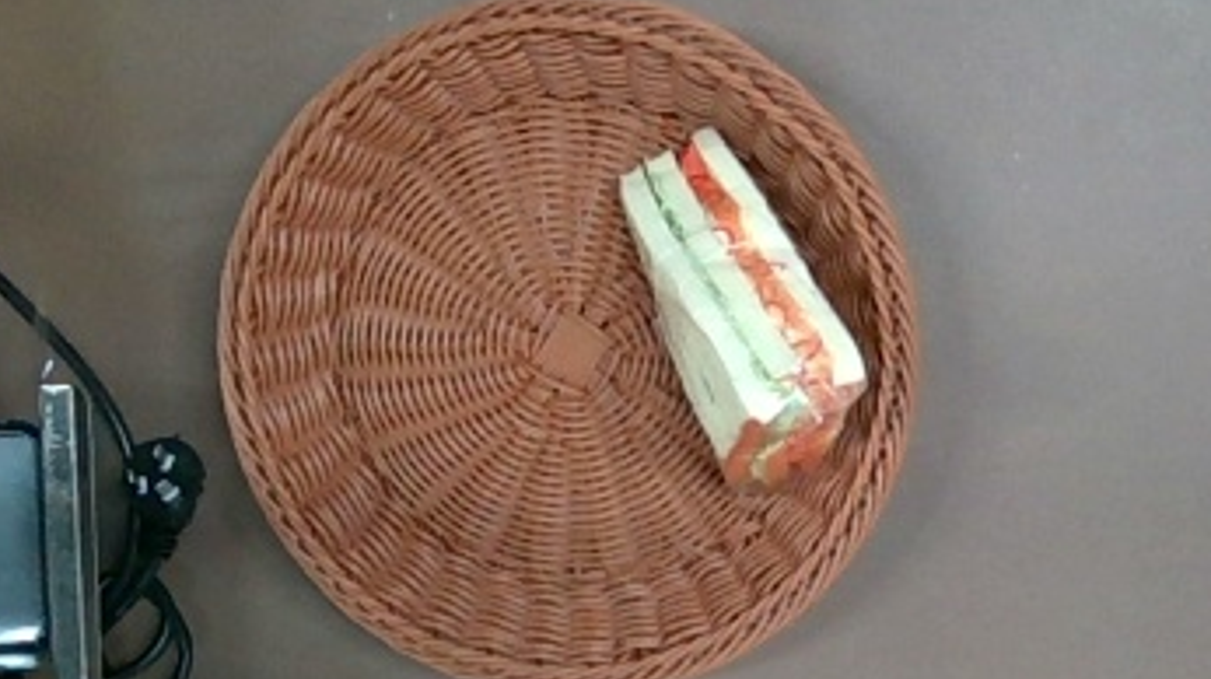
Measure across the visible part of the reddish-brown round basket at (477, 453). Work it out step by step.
True size: about 28.7 cm
Edge pixels: (222, 346), (915, 346)
Size in the image = 915 - 222 = 693 px
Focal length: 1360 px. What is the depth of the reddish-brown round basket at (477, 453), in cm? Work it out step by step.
Depth = focal length * true size / size in the image = 1360 * 28.7 / 693 = 56.3 cm
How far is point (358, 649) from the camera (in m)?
0.649
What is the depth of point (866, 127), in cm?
58.7
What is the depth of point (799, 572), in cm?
57.8
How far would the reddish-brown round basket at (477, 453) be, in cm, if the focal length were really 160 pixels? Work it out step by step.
Depth = focal length * true size / size in the image = 160 * 28.7 / 693 = 6.6 cm
